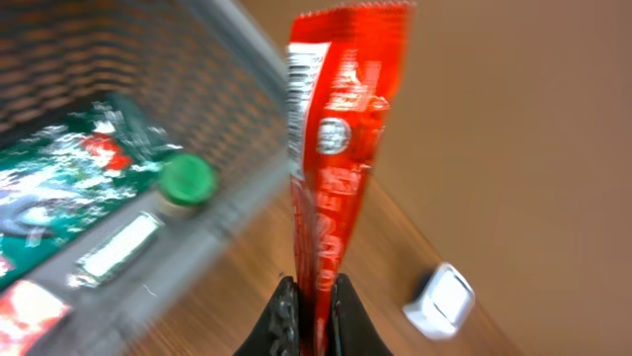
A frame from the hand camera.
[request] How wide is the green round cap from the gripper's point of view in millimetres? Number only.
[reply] 68
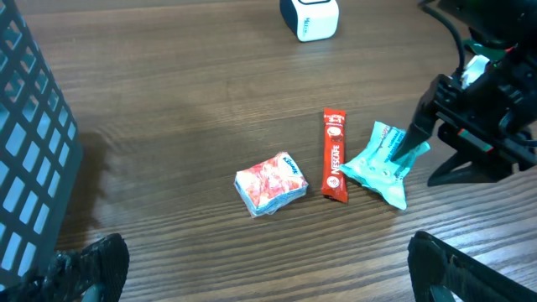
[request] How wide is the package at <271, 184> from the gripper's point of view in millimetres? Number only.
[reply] 71
